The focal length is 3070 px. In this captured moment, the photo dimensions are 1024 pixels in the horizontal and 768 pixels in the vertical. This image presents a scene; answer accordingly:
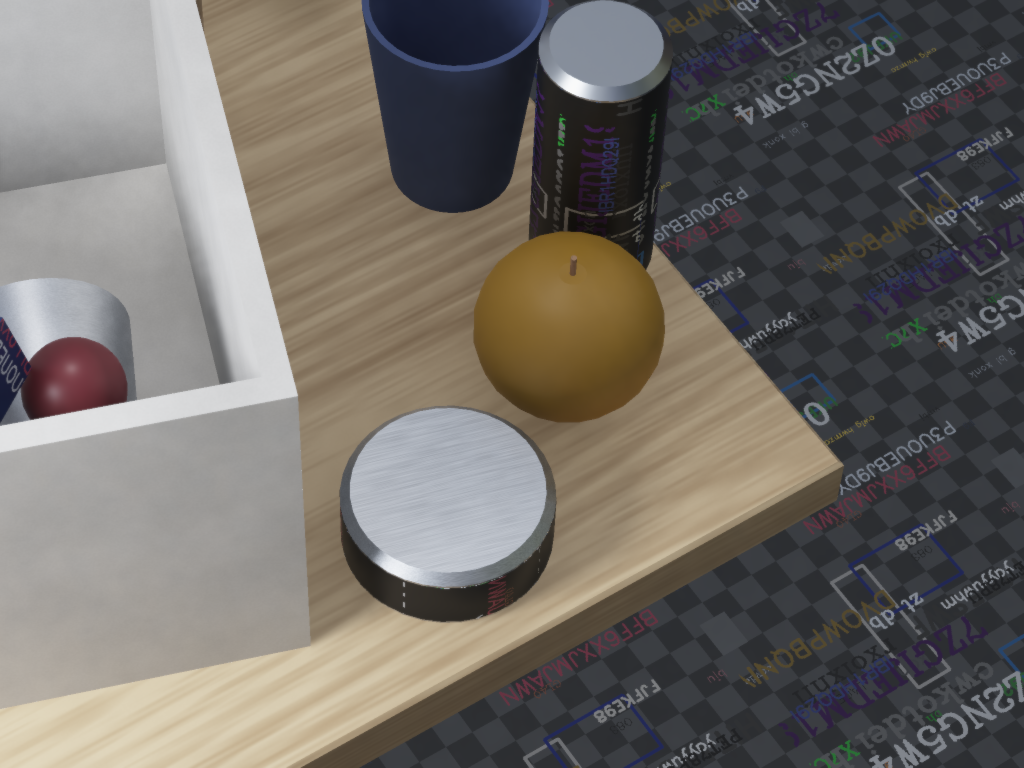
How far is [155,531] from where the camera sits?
1.106 m

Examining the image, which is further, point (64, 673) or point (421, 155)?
point (421, 155)

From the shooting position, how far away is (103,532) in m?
1.098

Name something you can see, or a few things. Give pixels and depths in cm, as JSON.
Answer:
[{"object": "cup", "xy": [453, 107], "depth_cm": 125.5}]

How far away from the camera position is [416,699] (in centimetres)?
118.8

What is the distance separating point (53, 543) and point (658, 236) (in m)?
1.225

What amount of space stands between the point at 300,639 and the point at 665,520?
0.157m

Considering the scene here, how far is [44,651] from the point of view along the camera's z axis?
3.784 ft

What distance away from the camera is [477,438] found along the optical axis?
121.5 centimetres

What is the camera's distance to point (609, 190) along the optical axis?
4.064 ft

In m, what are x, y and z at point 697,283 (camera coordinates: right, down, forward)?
(0.136, -0.074, 2.254)

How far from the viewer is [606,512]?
123.8 centimetres

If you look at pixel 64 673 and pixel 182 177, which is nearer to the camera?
pixel 64 673

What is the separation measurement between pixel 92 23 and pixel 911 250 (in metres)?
1.129

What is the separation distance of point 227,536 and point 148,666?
88 mm

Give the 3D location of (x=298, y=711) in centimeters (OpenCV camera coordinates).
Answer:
(-8.2, 12.6, 118.2)

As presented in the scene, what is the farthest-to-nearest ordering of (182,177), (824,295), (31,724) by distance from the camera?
(824,295) → (182,177) → (31,724)

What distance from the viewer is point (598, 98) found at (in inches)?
46.98
